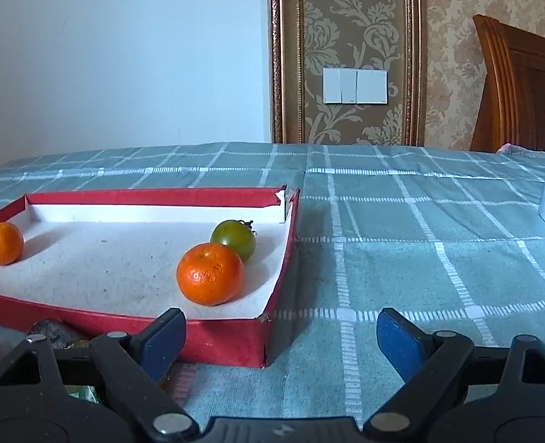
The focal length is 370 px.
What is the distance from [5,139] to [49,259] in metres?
0.819

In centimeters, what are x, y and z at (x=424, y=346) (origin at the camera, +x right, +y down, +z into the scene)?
(4.3, 3.5, 9.4)

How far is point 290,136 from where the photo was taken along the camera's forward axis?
0.887 meters

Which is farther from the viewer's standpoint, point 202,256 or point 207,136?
point 207,136

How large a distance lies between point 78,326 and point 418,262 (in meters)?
0.249

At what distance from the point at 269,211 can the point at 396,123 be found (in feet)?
2.335

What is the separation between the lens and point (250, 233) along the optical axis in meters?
0.279

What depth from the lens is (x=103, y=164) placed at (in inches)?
23.86

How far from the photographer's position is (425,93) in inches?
36.85

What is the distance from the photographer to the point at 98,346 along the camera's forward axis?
83mm

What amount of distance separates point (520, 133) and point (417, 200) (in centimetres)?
78.3

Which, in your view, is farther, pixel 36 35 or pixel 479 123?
pixel 479 123

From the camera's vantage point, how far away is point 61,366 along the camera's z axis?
0.079 metres

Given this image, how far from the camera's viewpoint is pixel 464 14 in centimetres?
88.3

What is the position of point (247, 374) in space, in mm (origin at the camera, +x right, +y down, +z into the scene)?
(-14, 81, 185)

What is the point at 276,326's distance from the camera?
22.2 centimetres

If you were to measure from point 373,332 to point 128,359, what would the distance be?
0.169 metres

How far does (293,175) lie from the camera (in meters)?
0.490

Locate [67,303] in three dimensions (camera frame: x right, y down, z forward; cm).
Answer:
(-15.2, 5.9, 24.0)

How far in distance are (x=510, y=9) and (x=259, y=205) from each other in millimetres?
1185

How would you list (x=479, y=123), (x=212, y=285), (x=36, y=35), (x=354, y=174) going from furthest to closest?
1. (x=479, y=123)
2. (x=36, y=35)
3. (x=354, y=174)
4. (x=212, y=285)

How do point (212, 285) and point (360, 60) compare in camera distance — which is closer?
point (212, 285)

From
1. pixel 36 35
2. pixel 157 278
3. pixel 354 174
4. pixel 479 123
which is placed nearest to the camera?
pixel 157 278
